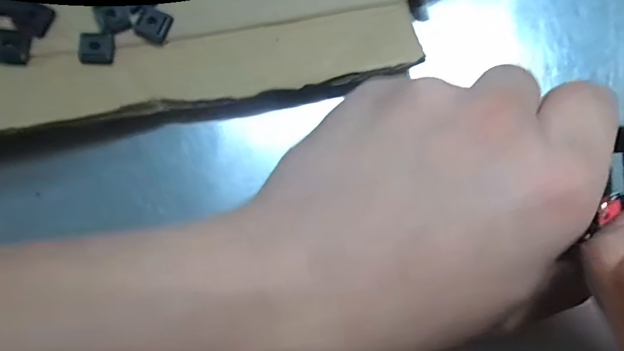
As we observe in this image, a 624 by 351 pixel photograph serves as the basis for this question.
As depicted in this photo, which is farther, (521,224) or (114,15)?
(114,15)

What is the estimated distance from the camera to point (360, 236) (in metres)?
0.102

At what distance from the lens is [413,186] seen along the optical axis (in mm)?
105

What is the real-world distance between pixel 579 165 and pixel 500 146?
0.80 inches

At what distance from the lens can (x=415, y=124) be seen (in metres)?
0.107

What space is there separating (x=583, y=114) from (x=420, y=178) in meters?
0.056

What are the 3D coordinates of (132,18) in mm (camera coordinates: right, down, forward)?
(-79, -69, 172)

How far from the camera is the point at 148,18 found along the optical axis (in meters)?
0.171

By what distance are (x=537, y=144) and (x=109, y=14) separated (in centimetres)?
17.3

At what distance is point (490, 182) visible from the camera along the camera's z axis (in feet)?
0.327

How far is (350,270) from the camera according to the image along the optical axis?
9.9cm

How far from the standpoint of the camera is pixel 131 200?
16.4 cm

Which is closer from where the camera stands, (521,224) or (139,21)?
(521,224)

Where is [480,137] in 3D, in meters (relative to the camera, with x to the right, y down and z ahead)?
(0.044, -0.010, 0.103)

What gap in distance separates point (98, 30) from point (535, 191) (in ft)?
0.580

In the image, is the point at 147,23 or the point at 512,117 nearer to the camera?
the point at 512,117

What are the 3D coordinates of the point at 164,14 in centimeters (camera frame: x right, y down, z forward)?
(-6.5, -7.1, 17.2)

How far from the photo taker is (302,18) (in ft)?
0.596

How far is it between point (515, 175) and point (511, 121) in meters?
0.015

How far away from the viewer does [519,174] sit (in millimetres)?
99

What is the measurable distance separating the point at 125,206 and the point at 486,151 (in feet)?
0.449
